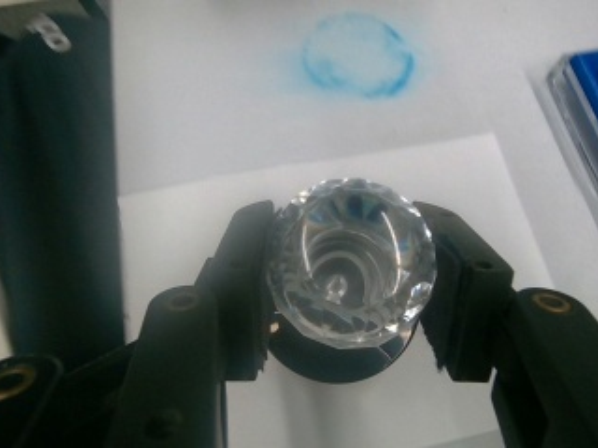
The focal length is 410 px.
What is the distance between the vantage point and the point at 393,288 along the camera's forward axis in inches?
3.30

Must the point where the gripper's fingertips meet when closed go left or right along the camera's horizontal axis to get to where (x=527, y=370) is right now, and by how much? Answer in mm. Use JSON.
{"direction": "right", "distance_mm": 23}

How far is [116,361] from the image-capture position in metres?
0.068

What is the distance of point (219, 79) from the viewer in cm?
17.5

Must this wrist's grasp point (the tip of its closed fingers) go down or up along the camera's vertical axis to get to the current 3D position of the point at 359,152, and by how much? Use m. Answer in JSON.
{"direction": "up", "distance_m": 0.035}

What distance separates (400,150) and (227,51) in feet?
0.289

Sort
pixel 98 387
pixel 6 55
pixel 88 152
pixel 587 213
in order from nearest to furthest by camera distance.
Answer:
pixel 98 387, pixel 587 213, pixel 88 152, pixel 6 55

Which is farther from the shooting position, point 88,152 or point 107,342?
point 88,152

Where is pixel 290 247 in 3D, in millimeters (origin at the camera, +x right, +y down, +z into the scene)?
(-2, 5, 89)

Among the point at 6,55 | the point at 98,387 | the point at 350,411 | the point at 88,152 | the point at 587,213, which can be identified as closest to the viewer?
the point at 98,387

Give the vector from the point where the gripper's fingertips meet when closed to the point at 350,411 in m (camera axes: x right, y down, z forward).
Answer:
(0.005, 0.054, 0.019)

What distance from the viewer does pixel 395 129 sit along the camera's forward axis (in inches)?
6.50

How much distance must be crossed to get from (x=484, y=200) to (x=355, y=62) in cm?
8.0

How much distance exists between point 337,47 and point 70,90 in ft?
0.429

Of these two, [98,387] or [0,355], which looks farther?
[0,355]

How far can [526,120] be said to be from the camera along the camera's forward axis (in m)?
0.165

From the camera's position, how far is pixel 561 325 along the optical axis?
6.2 cm

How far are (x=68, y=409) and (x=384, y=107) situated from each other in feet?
0.491

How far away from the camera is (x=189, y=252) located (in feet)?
0.491

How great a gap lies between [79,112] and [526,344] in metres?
0.201

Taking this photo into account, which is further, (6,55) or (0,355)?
(6,55)

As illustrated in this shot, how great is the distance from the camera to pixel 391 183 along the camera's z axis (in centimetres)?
15.7

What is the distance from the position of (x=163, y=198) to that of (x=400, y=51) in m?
0.119

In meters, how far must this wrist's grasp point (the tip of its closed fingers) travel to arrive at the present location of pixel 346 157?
0.060

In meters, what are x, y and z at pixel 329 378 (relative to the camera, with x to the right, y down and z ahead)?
(0.007, 0.037, 0.097)

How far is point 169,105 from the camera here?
17.1cm

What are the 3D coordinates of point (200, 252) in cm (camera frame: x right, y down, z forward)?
(-3.6, 1.1, 14.9)
